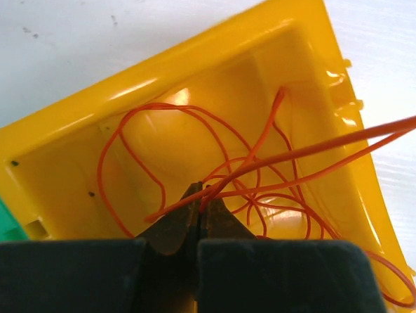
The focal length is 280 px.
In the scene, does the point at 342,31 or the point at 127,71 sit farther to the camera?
the point at 342,31

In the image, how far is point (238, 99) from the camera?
0.16m

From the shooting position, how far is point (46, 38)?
0.509 ft

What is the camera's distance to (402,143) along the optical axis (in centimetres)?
16.7

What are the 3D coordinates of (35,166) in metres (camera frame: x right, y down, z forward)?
(-0.062, 0.004, 0.100)

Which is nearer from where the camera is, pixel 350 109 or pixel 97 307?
pixel 97 307

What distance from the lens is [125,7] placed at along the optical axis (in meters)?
0.15

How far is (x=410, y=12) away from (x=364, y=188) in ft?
0.38

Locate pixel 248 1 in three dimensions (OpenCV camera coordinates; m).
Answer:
(0.022, -0.085, 0.149)

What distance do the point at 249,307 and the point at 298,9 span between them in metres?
0.09

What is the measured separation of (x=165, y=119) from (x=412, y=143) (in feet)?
0.51

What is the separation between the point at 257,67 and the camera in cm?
15.0

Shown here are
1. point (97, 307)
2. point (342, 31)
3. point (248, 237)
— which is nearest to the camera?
point (97, 307)

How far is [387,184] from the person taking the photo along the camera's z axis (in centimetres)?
17.4

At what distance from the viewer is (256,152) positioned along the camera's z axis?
166mm

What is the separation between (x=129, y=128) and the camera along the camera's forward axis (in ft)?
0.53

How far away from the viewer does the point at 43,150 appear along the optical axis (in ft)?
0.33

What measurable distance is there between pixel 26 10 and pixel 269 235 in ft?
0.63

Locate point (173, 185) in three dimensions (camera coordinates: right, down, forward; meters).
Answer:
(-0.021, 0.018, 0.170)

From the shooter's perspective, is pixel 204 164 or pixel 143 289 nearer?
pixel 143 289

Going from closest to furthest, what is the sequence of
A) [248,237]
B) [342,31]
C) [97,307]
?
[97,307], [248,237], [342,31]

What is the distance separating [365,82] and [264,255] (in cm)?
16.3

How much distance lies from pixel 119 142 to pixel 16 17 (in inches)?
3.41
